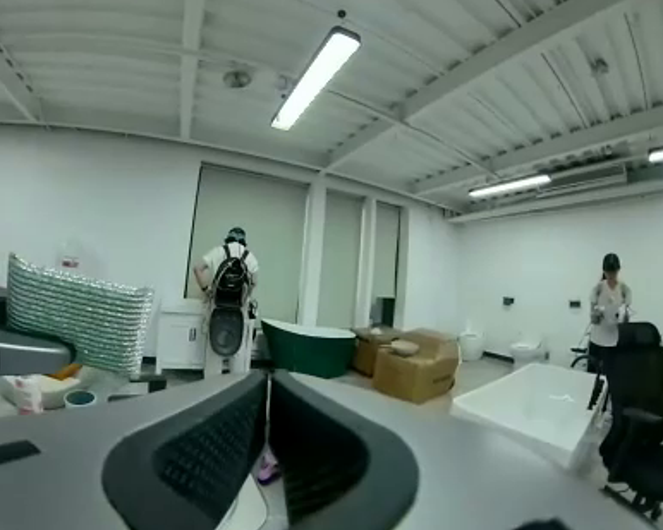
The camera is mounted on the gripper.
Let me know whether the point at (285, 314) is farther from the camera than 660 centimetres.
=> No.
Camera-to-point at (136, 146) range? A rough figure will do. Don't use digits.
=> Two hundred forty centimetres.
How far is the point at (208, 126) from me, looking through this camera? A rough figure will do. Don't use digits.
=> Two hundred sixty-six centimetres.
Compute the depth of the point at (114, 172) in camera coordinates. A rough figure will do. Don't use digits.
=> Two hundred twenty-seven centimetres.
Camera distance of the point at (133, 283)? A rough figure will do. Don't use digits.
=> Two hundred forty-three centimetres.
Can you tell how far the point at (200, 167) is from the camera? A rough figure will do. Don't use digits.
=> Two hundred eighty-five centimetres.
